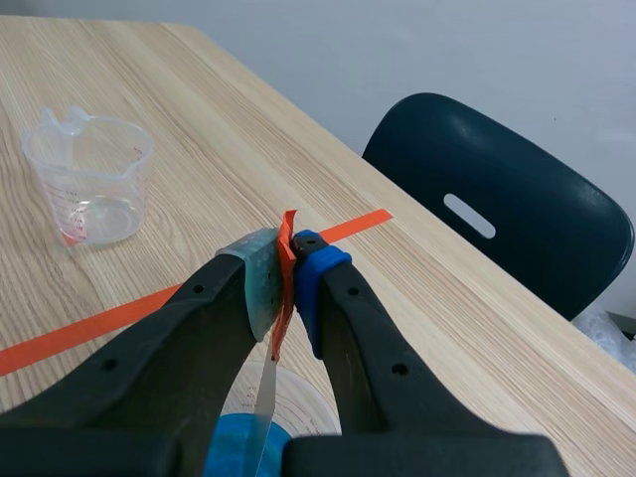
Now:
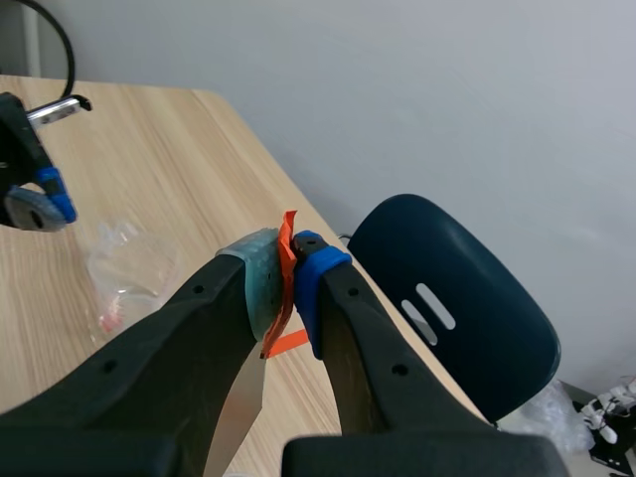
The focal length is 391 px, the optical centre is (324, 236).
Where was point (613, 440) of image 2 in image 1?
out of view
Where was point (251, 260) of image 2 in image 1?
on the gripper
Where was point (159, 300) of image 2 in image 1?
[133, 209]
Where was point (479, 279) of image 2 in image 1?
[516, 171]
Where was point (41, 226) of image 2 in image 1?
out of view
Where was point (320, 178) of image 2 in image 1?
[318, 120]
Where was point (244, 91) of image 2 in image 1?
[222, 33]
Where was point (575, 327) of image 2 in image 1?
hidden
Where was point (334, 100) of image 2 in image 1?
[321, 25]
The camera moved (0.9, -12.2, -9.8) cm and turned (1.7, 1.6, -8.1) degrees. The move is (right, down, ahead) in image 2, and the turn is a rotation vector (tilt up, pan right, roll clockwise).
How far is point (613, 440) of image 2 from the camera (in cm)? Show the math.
In image 1: out of view, so can't triangulate
Estimated depth ~ 144.1 cm
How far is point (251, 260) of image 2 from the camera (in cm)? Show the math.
In image 1: it moves with the camera, so can't triangulate
Estimated depth ~ 10.2 cm
